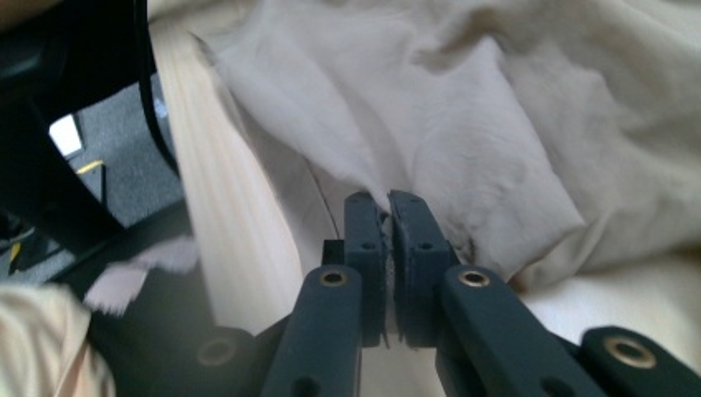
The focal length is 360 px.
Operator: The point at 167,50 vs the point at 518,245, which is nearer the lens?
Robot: the point at 518,245
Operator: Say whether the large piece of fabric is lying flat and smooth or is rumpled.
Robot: It is rumpled, with folds and creases.
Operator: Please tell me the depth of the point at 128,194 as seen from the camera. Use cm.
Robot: 117.4 cm
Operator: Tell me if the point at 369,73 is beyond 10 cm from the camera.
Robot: yes
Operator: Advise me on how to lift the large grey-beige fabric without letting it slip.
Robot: Keep a firm pinch on it and raise it slowly so that its weight doesn't pull it free.
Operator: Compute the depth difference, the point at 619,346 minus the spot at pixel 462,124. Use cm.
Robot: -11.9 cm
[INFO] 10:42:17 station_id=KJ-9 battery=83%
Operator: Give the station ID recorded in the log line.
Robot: The station ID is KJ-9.
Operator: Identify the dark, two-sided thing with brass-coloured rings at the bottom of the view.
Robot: It is a gripper with two jaws.
